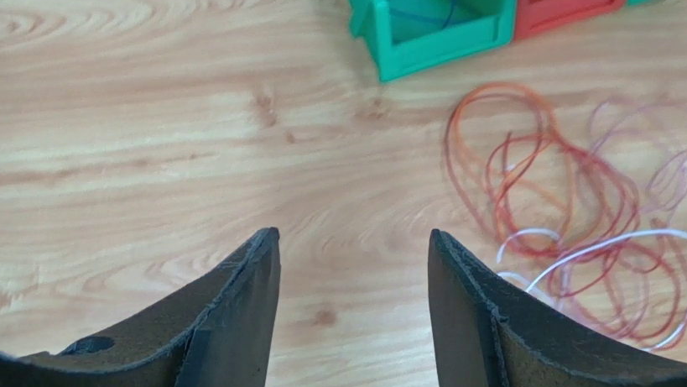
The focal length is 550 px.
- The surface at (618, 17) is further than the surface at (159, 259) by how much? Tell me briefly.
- Around 10.0 centimeters deeper.
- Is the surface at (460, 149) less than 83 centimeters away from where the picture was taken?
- Yep
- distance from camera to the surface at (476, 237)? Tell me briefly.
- Approximately 44.5 centimeters.
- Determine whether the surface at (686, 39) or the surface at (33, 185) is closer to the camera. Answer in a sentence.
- The closer one is the surface at (33, 185).
